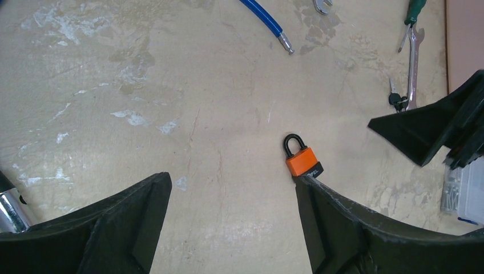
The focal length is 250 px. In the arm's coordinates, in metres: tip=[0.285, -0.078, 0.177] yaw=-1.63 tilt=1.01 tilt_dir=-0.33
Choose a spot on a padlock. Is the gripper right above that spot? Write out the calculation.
Padlock: at (303, 164)
Where the gripper would land: (183, 172)
Offset right in the picture ≈ 0.165 m
Offset up in the picture ≈ 0.013 m
Picture right, in the arm's axes = (cos(yaw), sin(yaw)) = (cos(-1.63), sin(-1.63)) = (-0.059, -0.998)
Picture up, in the arm's axes = (-sin(yaw), cos(yaw)) = (0.998, -0.059)
Move = offset right × picture right + offset up × picture up = 0.165 × (-0.059, -0.998) + 0.013 × (0.998, -0.059) = (0.003, -0.165) m
Target = tip + move = (0.285, -0.078) + (0.003, -0.165) = (0.288, -0.243) m
Length of the move = √(0.003² + (-0.165)²) = 0.165 m
Lined up (within 0.02 m)? 0.165 ≥ 0.02, so no
